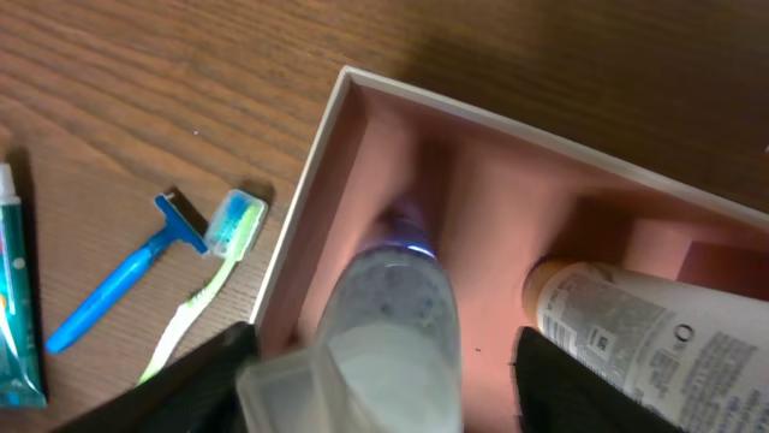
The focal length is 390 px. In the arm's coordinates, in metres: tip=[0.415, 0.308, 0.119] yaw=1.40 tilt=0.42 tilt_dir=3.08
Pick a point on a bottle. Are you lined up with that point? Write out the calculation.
Bottle: pixel (666, 336)
Spot straight below the gripper: (392, 275)
Gap right in the picture ≈ 0.088 m
Gap up in the picture ≈ -0.002 m
Picture right, in the arm's axes = (cos(yaw), sin(yaw)) = (cos(1.40), sin(1.40)) = (0.170, 0.985)
Picture up, in the arm's axes = (-sin(yaw), cos(yaw)) = (-0.985, 0.170)
Move = gap right × picture right + gap up × picture up = 0.088 × (0.170, 0.985) + (-0.002) × (-0.985, 0.170) = (0.017, 0.086) m
Target = tip + move = (0.415, 0.308) + (0.017, 0.086) = (0.432, 0.394) m
Distance to move = √(0.017² + 0.086²) = 0.088 m
Lined up (within 0.02 m)? 0.088 ≥ 0.02, so no
